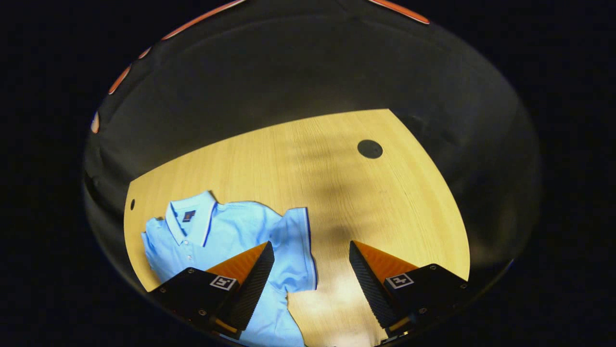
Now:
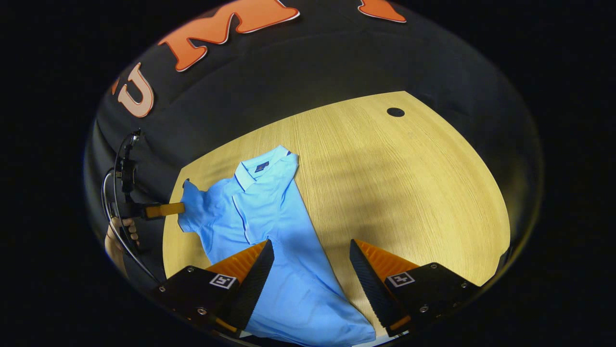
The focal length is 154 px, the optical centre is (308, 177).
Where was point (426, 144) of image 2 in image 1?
[401, 214]
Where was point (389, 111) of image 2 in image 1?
[361, 146]
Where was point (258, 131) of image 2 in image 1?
[195, 154]
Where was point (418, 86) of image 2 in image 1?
[408, 107]
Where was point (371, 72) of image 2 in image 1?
[348, 83]
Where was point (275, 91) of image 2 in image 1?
[209, 107]
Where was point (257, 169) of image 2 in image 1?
[185, 217]
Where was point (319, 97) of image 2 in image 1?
[268, 114]
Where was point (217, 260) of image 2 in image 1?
hidden
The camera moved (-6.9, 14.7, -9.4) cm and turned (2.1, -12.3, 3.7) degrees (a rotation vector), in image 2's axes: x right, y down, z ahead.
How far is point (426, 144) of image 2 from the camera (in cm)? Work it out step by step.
In image 1: (401, 214)
Lens distortion: too large to triangulate
Depth by eye ≈ 26.4 cm
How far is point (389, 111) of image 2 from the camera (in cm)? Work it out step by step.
In image 1: (361, 146)
Lens distortion: too large to triangulate
Depth by eye ≈ 36.9 cm
